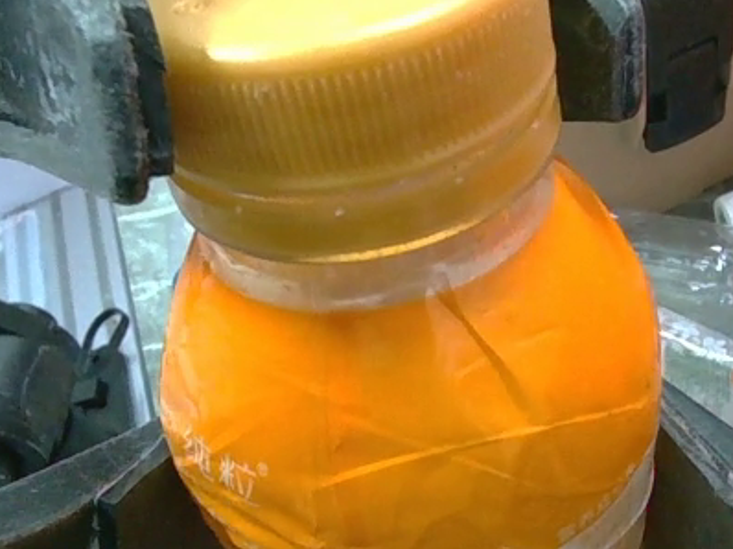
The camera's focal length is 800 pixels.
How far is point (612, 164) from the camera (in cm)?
45.3
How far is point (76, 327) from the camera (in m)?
0.572
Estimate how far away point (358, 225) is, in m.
0.068
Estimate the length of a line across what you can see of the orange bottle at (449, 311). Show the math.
Physical size ≈ 5.3 cm
Edges: (168, 325), (653, 302)
Apparent size = sqrt((653 - 168)^2 + (325 - 302)^2) = 486 px
